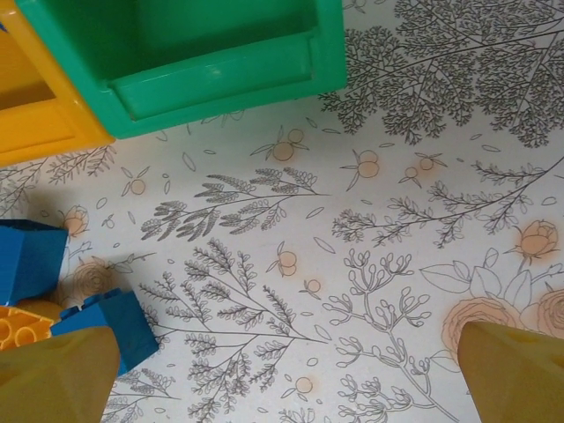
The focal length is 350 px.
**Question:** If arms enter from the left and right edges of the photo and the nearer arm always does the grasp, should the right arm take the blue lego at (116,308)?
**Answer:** no

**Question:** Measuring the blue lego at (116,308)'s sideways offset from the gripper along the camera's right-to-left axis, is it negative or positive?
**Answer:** positive

